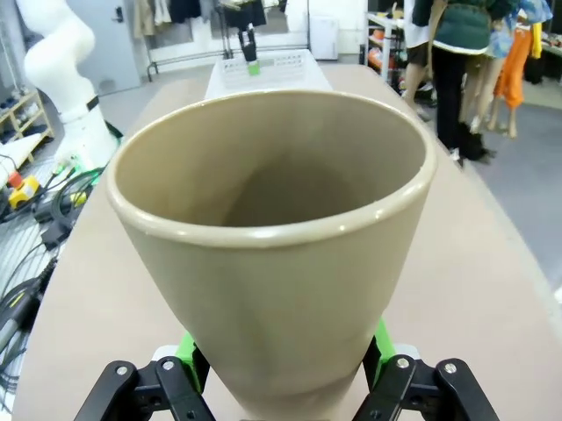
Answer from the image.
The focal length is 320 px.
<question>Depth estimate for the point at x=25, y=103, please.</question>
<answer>Somewhere near 225 cm.</answer>
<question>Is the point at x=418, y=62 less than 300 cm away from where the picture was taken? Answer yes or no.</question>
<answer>Yes</answer>
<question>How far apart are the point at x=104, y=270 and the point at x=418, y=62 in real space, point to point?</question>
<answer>My estimate is 226 cm.</answer>
